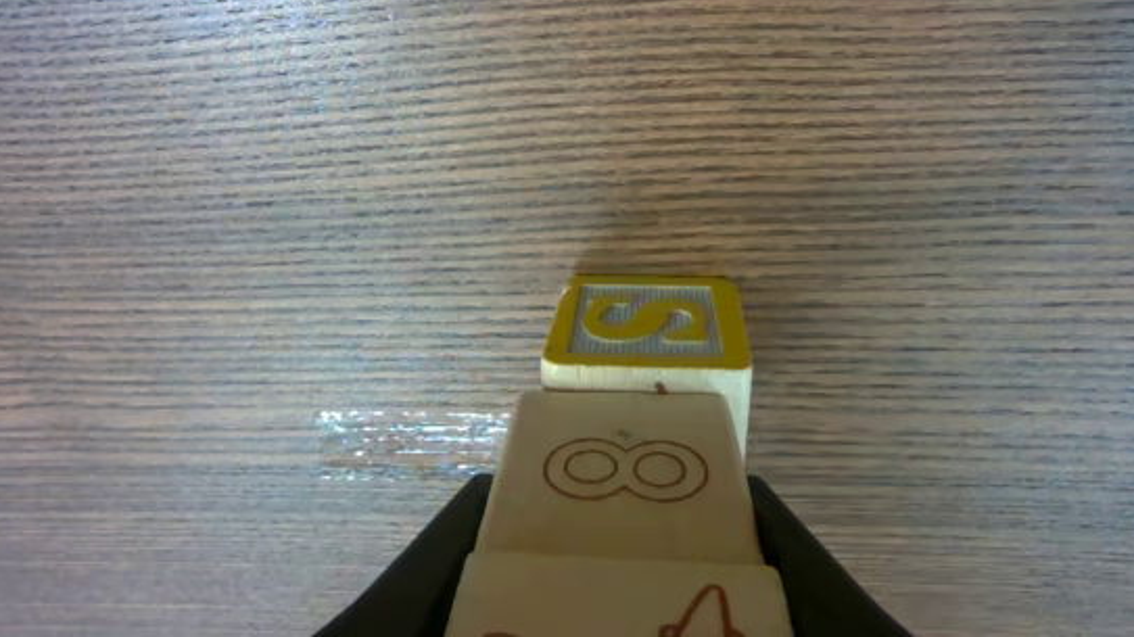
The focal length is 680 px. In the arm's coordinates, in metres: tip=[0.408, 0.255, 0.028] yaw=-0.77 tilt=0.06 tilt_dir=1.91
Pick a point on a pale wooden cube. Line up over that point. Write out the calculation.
Pale wooden cube: at (625, 470)
Spot straight below the gripper: (630, 363)
Error right in the picture ≈ 0.002 m
Error up in the picture ≈ 0.013 m (measured parallel to the ground, though from here the point appears below the landing spot)
Picture right, in the arm's axes = (cos(yaw), sin(yaw)) = (cos(-0.77), sin(-0.77)) = (0.718, -0.696)
Picture up, in the arm's axes = (-sin(yaw), cos(yaw)) = (0.696, 0.718)
Move = error right * picture right + error up * picture up = 0.002 * (0.718, -0.696) + 0.013 * (0.696, 0.718) = (0.010, 0.008) m
New position = tip + move = (0.408, 0.255) + (0.010, 0.008) = (0.418, 0.263) m
Distance to move = sqrt(0.010^2 + 0.008^2) = 0.013 m
Lined up to begin with (within 0.02 m)? 0.013 < 0.02, so yes
